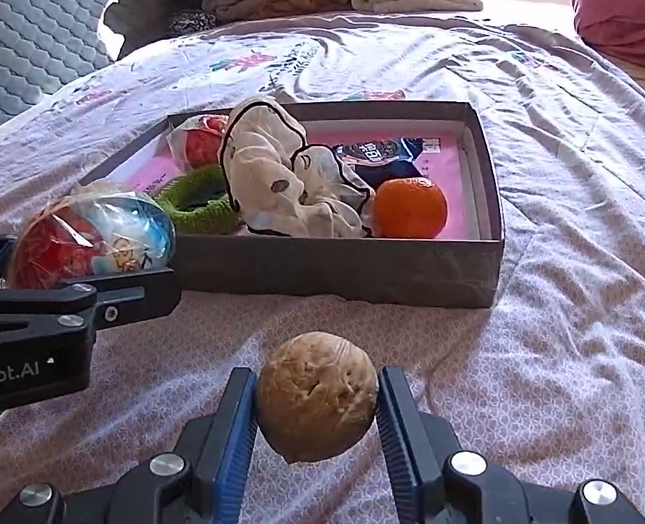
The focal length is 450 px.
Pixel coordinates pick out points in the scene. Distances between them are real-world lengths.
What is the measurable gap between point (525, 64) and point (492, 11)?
0.677 m

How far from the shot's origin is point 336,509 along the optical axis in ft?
0.447

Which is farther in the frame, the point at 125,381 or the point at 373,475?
the point at 125,381

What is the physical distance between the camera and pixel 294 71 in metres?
0.590

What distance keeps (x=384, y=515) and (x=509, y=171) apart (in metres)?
0.270

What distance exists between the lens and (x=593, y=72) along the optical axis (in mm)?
492

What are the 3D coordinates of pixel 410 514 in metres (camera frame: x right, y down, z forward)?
(0.017, 0.047, 0.073)

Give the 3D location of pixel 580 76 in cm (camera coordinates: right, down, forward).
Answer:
(35.8, -25.8, 50.3)

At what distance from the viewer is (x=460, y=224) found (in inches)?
10.12

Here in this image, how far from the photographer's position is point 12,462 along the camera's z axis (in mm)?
154

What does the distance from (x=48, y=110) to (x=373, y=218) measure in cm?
70.9

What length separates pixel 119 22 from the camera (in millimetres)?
1066

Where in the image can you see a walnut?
[317, 396]

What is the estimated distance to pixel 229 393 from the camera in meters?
0.103

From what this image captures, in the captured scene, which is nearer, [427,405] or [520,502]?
[520,502]

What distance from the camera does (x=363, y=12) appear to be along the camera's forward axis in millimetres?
1137

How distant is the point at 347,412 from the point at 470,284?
120mm

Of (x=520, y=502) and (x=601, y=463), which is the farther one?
(x=601, y=463)
